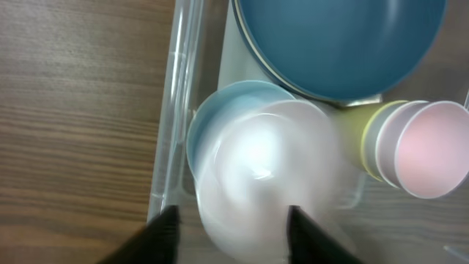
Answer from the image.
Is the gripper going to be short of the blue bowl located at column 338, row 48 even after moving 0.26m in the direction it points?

Nope.

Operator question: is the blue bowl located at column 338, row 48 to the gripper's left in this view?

Nope.

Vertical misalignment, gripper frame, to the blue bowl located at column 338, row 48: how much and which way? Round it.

Up by 0.04m.

